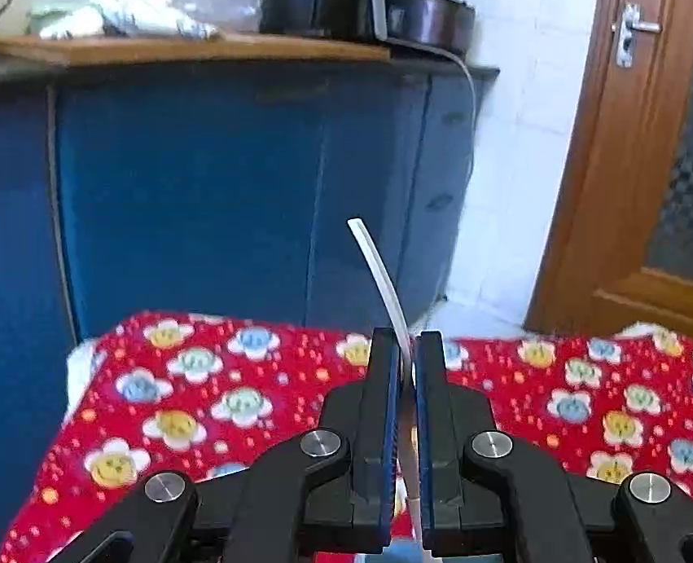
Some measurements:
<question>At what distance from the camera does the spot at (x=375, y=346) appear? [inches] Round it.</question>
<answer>5 in.</answer>
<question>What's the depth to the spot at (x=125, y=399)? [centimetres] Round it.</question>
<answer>32 cm.</answer>
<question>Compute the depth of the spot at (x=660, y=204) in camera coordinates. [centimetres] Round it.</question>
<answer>118 cm.</answer>
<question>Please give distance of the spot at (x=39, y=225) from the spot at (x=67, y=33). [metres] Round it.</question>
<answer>0.22 m.</answer>
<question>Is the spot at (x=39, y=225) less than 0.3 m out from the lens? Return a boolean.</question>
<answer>False</answer>
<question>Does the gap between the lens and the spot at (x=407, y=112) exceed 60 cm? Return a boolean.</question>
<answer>True</answer>
